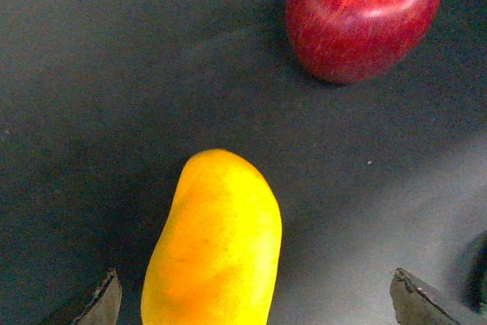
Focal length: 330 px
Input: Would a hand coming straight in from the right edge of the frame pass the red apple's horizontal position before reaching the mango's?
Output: yes
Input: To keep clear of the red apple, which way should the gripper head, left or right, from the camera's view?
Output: left
